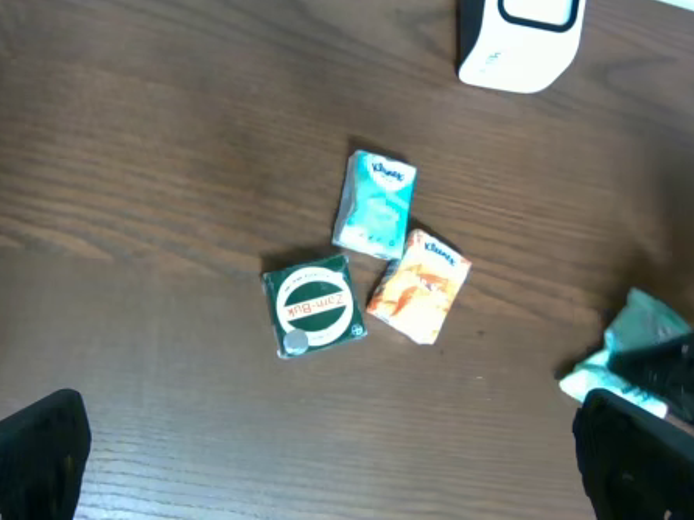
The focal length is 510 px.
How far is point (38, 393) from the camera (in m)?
0.335
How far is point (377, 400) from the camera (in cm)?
38.4
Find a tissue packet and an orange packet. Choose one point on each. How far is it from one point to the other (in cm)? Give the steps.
Tissue packet: pixel (374, 214), depth ~ 37.5 cm
Orange packet: pixel (414, 295), depth ~ 37.3 cm
Difference across the image ~ 6.7 cm
Depth difference = 37.5 - 37.3 = 0.2 cm
Distance = sqrt(difference across the image**2 + depth difference**2) = sqrt(6.7**2 + 0.2**2) = 6.7 cm
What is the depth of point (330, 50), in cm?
43.1
